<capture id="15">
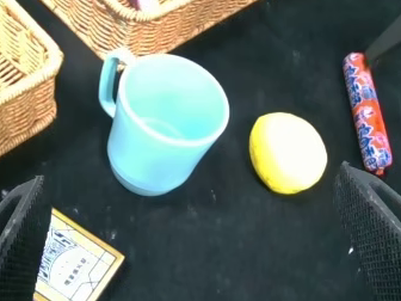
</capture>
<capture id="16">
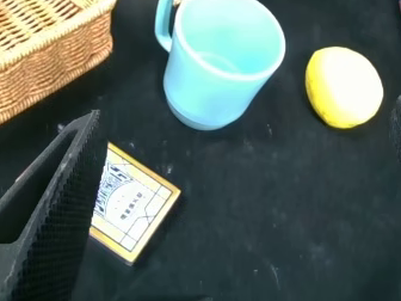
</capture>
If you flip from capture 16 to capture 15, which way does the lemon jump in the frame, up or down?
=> down
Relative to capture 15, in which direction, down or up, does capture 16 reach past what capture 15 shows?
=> down
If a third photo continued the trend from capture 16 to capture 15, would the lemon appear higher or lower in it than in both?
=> lower
